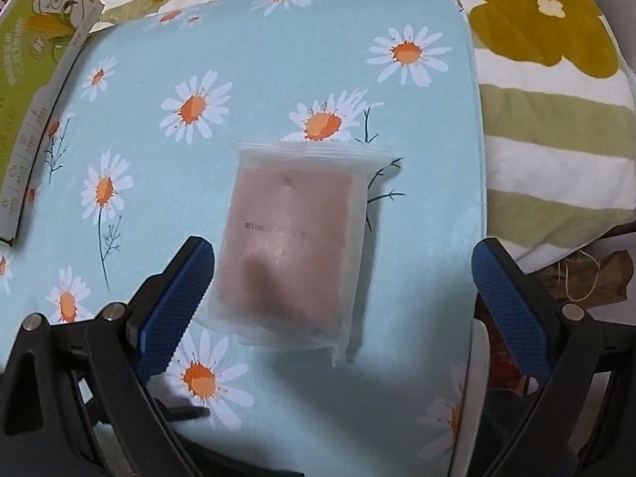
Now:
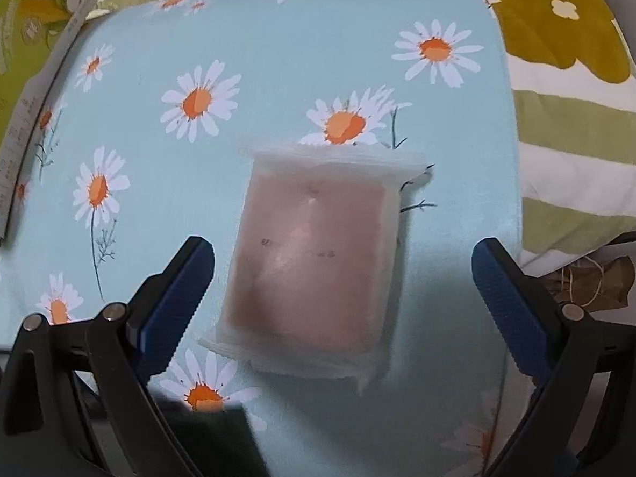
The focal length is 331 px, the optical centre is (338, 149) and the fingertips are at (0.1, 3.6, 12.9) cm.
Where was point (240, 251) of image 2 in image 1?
[228, 235]
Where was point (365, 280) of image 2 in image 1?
[335, 259]
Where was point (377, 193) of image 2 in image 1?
[345, 181]
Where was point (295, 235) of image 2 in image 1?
[273, 218]
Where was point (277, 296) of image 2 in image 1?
[258, 273]
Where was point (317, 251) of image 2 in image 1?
[292, 232]
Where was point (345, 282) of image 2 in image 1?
[317, 259]
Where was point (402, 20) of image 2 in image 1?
[378, 26]
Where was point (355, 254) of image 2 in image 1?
[326, 235]
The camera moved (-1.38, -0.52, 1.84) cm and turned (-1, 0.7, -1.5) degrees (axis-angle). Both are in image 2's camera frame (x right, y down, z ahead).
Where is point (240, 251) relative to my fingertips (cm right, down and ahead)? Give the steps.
Same point in image 1: (228, 235)
Lens distortion: small
With the camera's turn undone = (228, 235) rotated by (1, -0.7, 1.5) degrees = (222, 226)
Parallax in y = 226 − 251 = -25 px
Pixels from centre = 226 − 149 = 77 px
Depth = (focal length × move down − pixels from centre × move ahead) ÷ parallax = (331 × (-0.52) − 77 × 1.84) ÷ (-25) = (-172.12 − 141.68) ÷ (-25) = -313.8 ÷ (-25) = 12.6 cm
Right of the camera ≈ -4.0 cm
Down from the camera ≈ 4.2 cm
From the fingertips = (right, down, depth) − fingertips = (-4.0, 4.2, 12.6) − (0.1, 3.6, 12.9) = (-4.1, 0.6, -0.3) cm
Between the fingers? maybe
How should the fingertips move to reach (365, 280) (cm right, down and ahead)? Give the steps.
Same point in image 1: (335, 259)
Lens distortion: small
With the camera's turn undone = (335, 259) rotated by (1, -0.7, 1.5) degrees = (328, 252)
Parallax in x = 328 − 365 = -37 px
Pixels from centre = 328 − 338 = -10 px
Depth = (focal length × move right − pixels from centre × move ahead) ÷ parallax = (331 × (-1.38) − (-10) × 1.84) ÷ (-37) = (-456.78 − (-18.4)) ÷ (-37) = -438.38 ÷ (-37) = 11.8 cm
Right of the camera ≈ 1.0 cm
Down from the camera ≈ 5.0 cm
From the fingertips = (right, down, depth) − fingertips = (1.0, 5.0, 11.8) − (0.1, 3.6, 12.9) = (0.9, 1.4, -1.1) cm
Between the fingers? maybe
